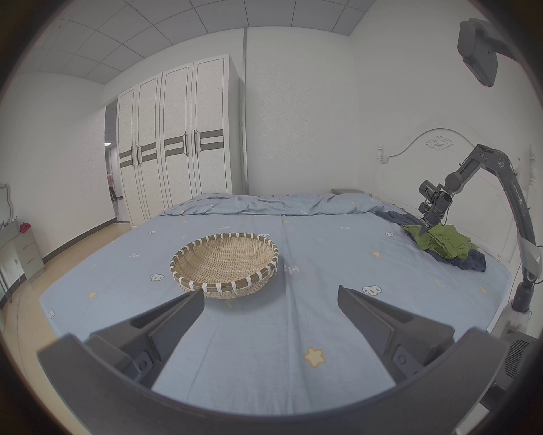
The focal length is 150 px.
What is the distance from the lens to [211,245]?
46.3cm

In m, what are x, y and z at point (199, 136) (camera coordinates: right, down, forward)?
(-0.703, -0.799, 1.234)

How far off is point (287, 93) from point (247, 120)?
2.052 ft

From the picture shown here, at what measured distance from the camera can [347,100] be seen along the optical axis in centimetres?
150.8

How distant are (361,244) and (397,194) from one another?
99.1cm

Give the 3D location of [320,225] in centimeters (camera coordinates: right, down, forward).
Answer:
(25.5, 3.6, 73.4)

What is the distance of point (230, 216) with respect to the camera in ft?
2.912

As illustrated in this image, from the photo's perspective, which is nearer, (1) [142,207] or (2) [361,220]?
(2) [361,220]

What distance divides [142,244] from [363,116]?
8.070ft

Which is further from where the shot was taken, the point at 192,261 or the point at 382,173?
the point at 382,173

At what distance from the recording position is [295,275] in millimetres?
389

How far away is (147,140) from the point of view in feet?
3.977

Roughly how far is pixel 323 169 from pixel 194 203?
1.591 metres

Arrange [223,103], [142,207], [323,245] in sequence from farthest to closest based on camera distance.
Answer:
1. [142,207]
2. [223,103]
3. [323,245]

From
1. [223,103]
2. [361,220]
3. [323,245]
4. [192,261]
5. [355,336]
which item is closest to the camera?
[355,336]

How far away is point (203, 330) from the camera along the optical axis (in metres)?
0.228

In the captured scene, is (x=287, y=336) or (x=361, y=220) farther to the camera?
(x=361, y=220)

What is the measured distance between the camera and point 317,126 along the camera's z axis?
1657 mm

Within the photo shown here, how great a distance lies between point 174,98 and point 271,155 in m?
1.315

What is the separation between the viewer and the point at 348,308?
0.245 feet

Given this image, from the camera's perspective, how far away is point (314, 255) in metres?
0.479

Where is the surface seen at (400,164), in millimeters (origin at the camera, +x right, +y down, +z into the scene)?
(1131, -463, 980)

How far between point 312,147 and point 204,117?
130.9 cm
